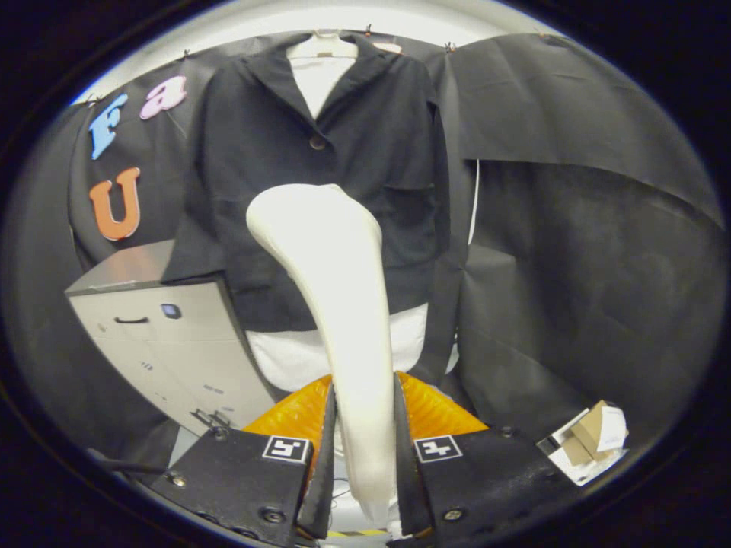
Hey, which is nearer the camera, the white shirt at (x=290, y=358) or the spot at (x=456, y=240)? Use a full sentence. Depth-wise, of the white shirt at (x=290, y=358) and the spot at (x=456, y=240), the nearer is the white shirt at (x=290, y=358).
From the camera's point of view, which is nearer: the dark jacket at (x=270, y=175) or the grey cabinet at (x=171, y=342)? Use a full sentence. Out of the dark jacket at (x=270, y=175) and the grey cabinet at (x=171, y=342), closest to the camera is the dark jacket.
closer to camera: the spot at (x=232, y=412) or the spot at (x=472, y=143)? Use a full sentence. Between the spot at (x=232, y=412) and the spot at (x=472, y=143), the one closer to the camera is the spot at (x=232, y=412).
